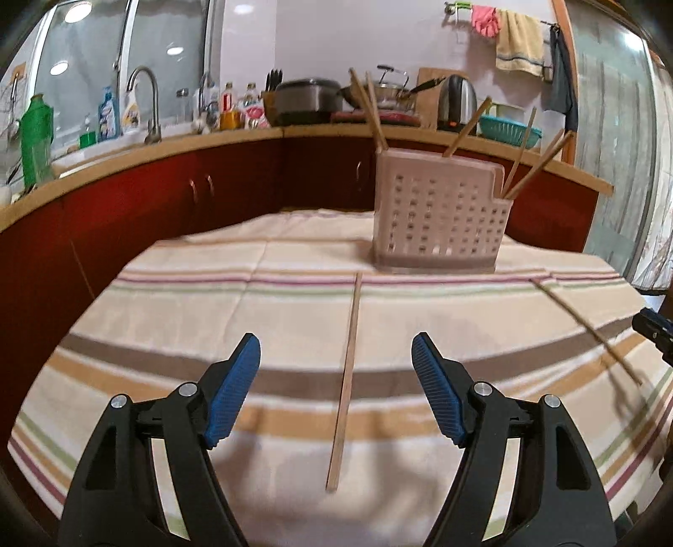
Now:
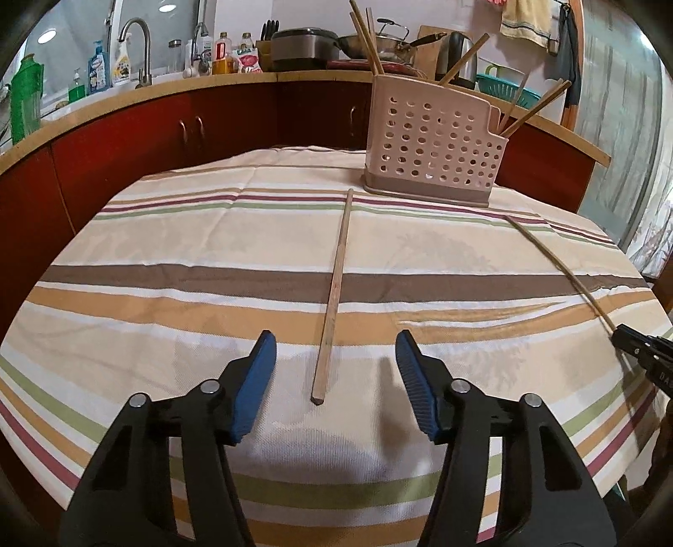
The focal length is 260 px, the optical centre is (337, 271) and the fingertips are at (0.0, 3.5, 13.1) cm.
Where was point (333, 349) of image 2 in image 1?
[345, 444]
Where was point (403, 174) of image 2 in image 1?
[410, 252]
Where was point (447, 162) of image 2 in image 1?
[453, 235]
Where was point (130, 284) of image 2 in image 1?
[151, 373]
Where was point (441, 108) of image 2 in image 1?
[446, 182]
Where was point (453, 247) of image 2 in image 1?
[459, 328]
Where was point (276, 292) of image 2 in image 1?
[290, 390]
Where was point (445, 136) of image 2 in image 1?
[451, 210]
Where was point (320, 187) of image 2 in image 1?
[329, 267]
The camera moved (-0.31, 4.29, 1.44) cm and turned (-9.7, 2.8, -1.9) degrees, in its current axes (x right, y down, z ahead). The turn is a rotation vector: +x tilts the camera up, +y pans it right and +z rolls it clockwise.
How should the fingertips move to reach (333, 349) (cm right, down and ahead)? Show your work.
Match in image 1: (345, 444)
Lens distortion: too large to triangulate
Depth by eye ≈ 14.3 cm
Right of the camera = (x − centre x) × depth / focal length = (333 − 337) × 14.3 / 260 = -0.2 cm
Down from the camera = (y − centre y) × depth / focal length = (349 − 271) × 14.3 / 260 = 4.3 cm
Offset = (right, down, depth) − fingertips = (-0.2, 4.3, 14.3) − (0.0, 3.5, 13.1) = (-0.2, 0.8, 1.2) cm
If I closed now, would that point be between the fingertips? maybe
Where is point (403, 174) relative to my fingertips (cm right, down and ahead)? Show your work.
Match in image 1: (410, 252)
Lens distortion: too large to triangulate
Depth by eye ≈ 29.1 cm
Right of the camera ≈ 7.9 cm
Down from the camera ≈ -11.7 cm
Offset = (right, down, depth) − fingertips = (7.9, -11.7, 29.1) − (0.0, 3.5, 13.1) = (7.9, -15.2, 16.0) cm
If I closed now, would that point be between the fingertips? no
